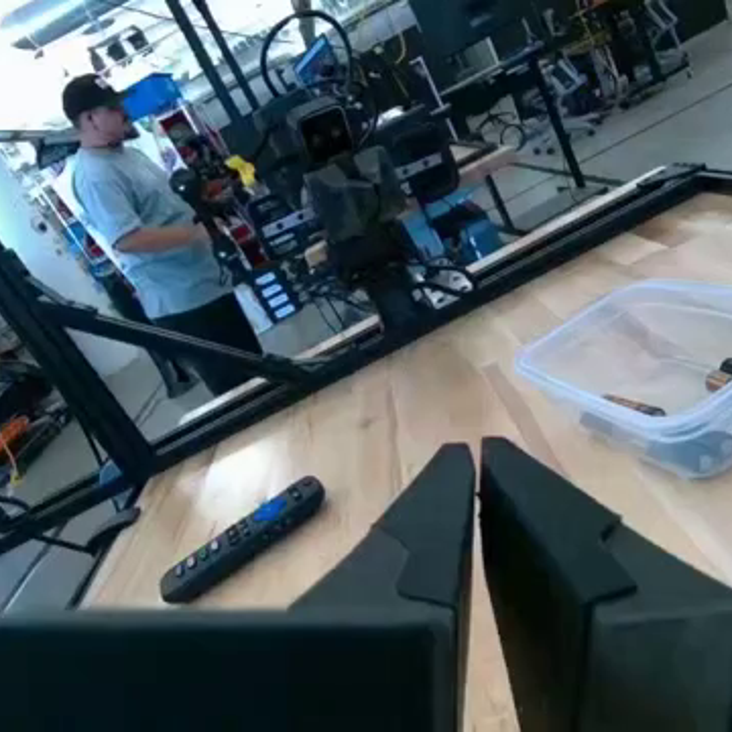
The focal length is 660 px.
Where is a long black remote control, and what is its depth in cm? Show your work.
Location: (220, 558)
Edges: (162, 597), (321, 487)
Apparent size = sqrt((321 - 162)^2 + (597 - 487)^2) = 193 px
Actual size ≈ 13.5 cm
Distance from the camera = focal length * actual size / apparent size = 660 * 13.5 / 193 = 46.2 cm
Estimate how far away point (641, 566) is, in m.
0.066
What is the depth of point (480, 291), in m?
0.741
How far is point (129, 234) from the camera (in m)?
1.968
